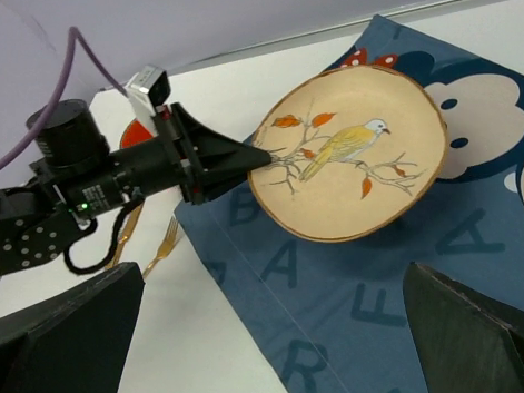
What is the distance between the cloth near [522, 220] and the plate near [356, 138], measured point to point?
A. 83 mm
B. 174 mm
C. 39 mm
B.
